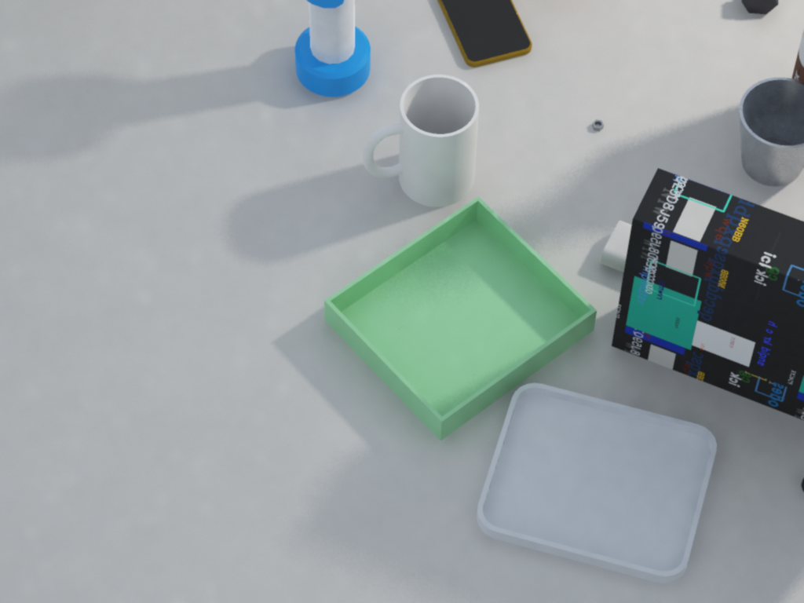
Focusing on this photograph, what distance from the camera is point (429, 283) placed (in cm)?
208.9

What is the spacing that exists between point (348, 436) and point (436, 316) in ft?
0.48

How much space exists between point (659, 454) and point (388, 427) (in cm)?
23.5

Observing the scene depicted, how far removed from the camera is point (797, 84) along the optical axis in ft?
6.99

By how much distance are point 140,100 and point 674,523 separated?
25.98 inches

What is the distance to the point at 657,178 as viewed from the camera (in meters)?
1.92

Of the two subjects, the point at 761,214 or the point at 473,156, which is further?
the point at 473,156

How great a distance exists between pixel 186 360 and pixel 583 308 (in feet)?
1.17

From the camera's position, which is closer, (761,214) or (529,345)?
(761,214)

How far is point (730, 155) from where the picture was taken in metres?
2.18

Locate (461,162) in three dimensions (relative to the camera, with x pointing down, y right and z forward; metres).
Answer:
(-0.126, 0.054, 2.092)

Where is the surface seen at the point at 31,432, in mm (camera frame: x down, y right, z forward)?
(113, -321, 2002)

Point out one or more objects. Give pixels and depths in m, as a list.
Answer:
- tray (597, 482): 1.978 m
- mug (428, 155): 2.074 m

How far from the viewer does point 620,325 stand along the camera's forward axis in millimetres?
2024

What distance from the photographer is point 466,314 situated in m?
2.07

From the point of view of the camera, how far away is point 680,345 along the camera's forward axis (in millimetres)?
2008

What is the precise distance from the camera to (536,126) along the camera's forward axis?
2.19 metres

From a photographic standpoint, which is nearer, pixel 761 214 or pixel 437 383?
pixel 761 214
